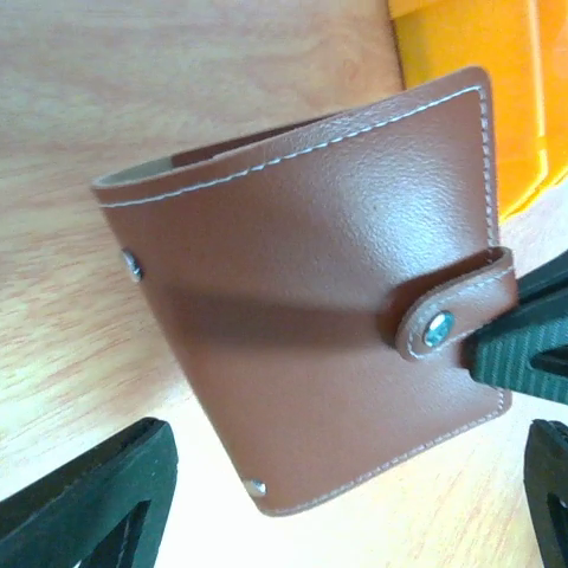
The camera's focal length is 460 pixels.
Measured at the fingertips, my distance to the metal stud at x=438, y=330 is 33 millimeters.
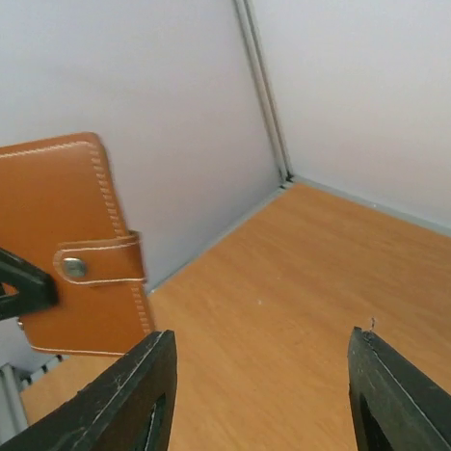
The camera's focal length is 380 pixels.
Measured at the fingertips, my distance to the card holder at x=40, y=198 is 117 millimeters.
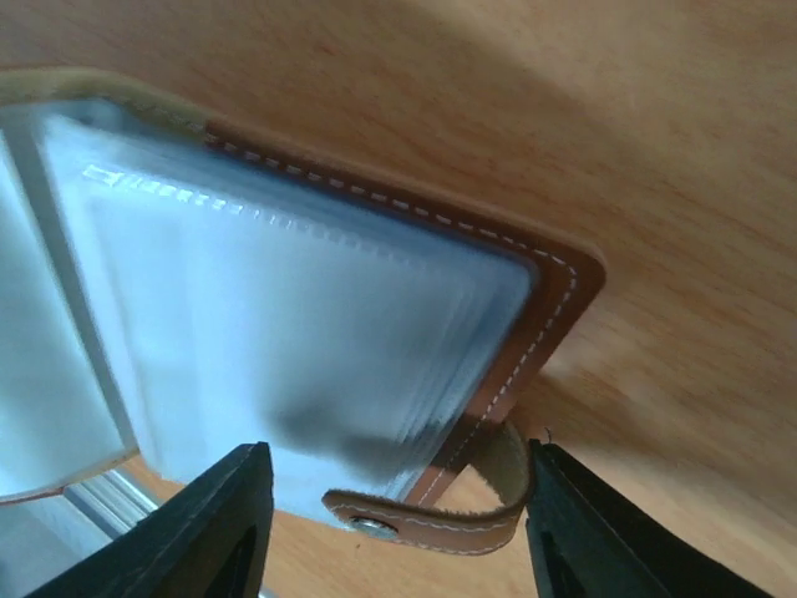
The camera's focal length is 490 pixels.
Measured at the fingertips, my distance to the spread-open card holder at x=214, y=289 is 49 millimeters.
